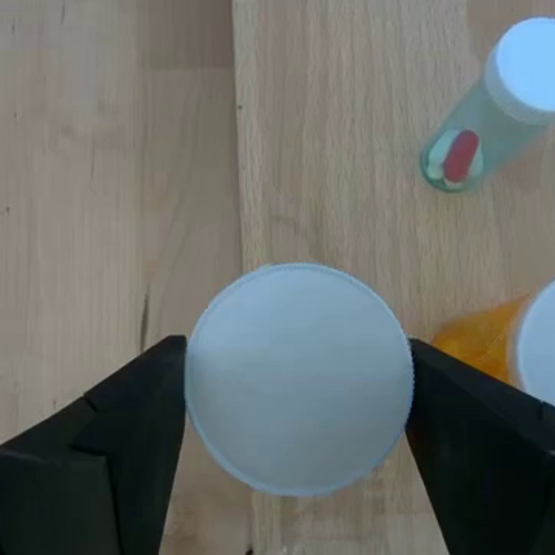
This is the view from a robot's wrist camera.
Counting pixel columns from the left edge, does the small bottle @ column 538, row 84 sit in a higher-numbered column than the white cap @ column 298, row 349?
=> yes
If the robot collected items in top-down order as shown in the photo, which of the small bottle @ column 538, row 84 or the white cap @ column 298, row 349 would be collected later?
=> the white cap
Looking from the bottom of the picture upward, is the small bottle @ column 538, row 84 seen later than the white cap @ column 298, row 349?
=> yes
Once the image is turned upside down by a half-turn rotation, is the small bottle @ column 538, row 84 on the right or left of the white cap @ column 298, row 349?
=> left
